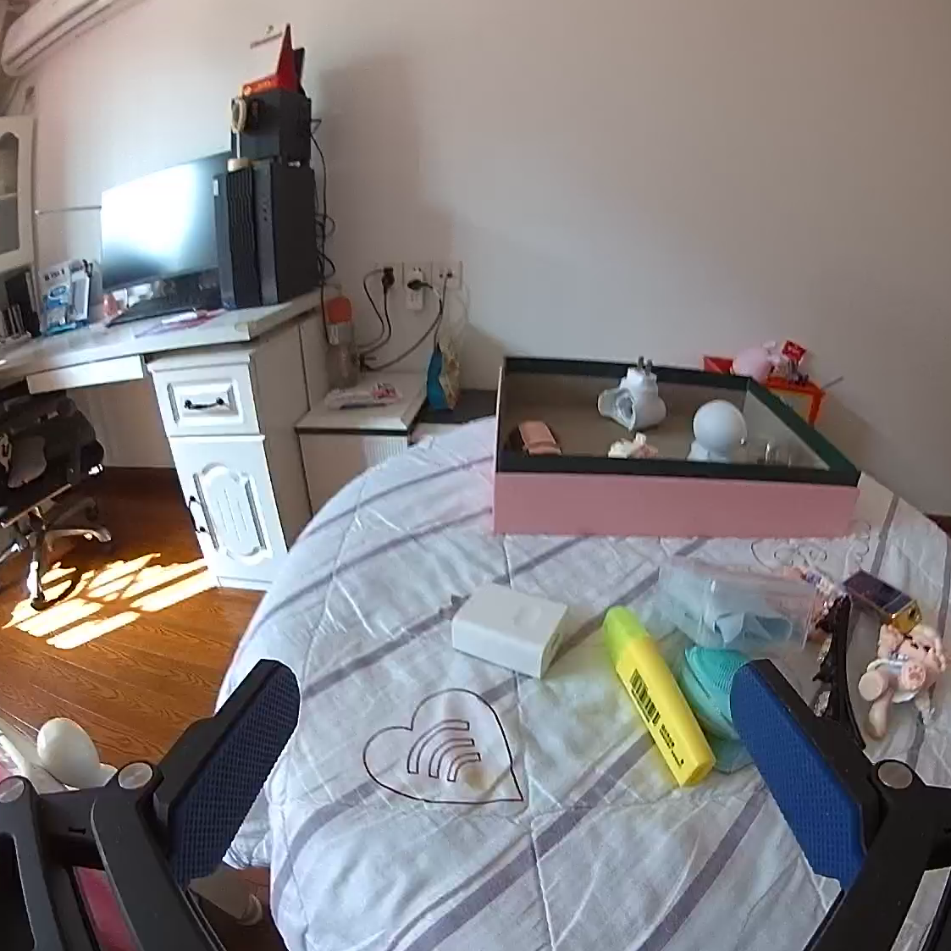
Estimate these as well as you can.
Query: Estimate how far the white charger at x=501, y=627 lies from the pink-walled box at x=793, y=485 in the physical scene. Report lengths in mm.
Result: 239mm.
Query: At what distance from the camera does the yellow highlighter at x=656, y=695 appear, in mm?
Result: 217mm.
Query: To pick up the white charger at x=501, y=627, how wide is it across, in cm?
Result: 5.3cm.
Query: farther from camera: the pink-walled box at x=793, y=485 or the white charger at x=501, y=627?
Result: The pink-walled box.
